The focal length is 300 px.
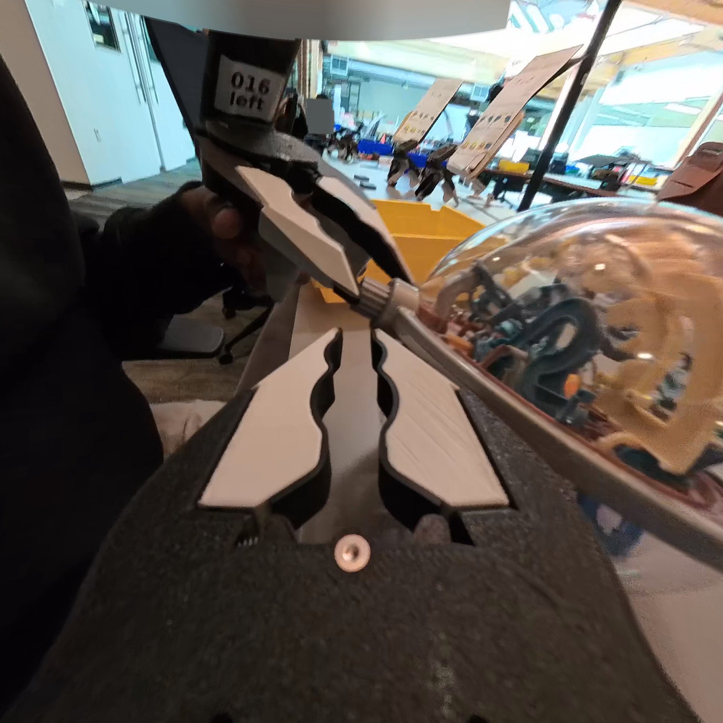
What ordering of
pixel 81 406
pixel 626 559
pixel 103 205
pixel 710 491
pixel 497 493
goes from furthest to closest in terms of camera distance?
1. pixel 103 205
2. pixel 81 406
3. pixel 626 559
4. pixel 710 491
5. pixel 497 493

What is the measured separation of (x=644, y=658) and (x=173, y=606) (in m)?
0.070

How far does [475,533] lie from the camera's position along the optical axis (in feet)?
0.195

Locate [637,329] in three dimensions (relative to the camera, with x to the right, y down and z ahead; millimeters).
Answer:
(98, -11, 107)

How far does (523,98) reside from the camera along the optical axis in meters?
1.041

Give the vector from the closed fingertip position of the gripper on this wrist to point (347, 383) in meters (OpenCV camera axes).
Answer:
(-0.014, 0.037, 0.149)

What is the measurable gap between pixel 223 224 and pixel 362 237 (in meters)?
0.088

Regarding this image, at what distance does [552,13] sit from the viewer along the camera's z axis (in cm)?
431.9

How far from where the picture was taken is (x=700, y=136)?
4402 millimetres

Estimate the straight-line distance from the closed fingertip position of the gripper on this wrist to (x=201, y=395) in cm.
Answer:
118.8

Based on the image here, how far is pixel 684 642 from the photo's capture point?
6.76 inches

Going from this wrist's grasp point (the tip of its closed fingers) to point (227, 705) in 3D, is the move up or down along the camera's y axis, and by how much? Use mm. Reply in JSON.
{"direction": "down", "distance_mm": 57}

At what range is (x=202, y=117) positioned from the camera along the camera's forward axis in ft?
0.676

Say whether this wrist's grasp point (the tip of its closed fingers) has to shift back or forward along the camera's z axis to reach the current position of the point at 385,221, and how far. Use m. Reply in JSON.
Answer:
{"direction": "forward", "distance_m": 0.419}

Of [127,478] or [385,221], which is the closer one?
[127,478]

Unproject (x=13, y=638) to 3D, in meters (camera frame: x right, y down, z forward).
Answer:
(-0.166, 0.132, 0.145)

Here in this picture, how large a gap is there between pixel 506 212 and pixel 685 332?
126.3 centimetres

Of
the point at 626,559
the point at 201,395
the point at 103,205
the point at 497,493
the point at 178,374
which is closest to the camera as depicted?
the point at 497,493

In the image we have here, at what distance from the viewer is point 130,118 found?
3625 mm

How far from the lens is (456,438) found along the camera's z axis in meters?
0.079

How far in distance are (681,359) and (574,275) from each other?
0.147 ft

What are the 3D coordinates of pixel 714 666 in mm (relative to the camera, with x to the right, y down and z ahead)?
(192, 166, 165)

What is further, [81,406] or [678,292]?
[81,406]

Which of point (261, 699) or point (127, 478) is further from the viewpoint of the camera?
point (127, 478)

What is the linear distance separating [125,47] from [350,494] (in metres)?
5.555

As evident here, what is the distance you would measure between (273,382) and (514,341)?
0.094 meters

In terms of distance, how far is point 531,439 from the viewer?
0.346 feet
